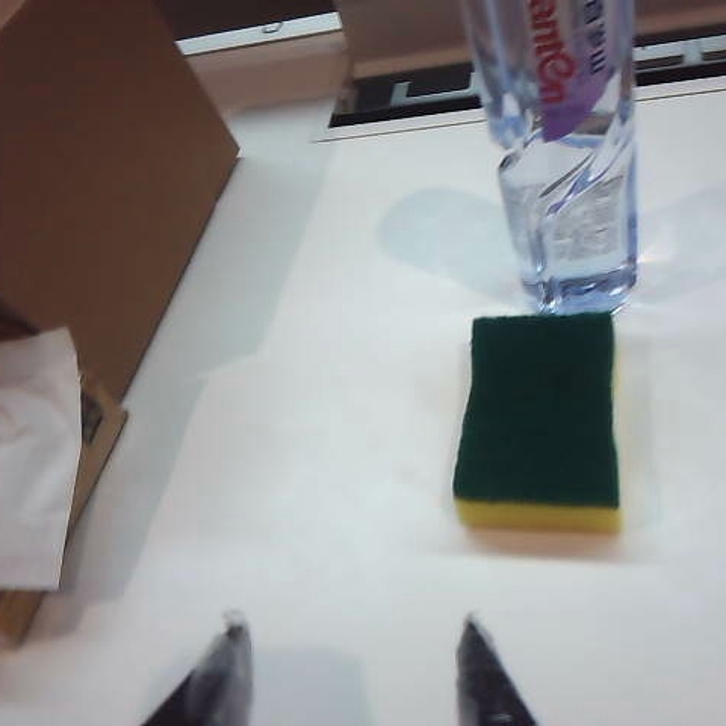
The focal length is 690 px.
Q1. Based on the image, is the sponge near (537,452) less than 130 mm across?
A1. Yes

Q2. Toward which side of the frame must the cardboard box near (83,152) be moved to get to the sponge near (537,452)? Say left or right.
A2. Right

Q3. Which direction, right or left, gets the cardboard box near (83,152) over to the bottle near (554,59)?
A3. Right

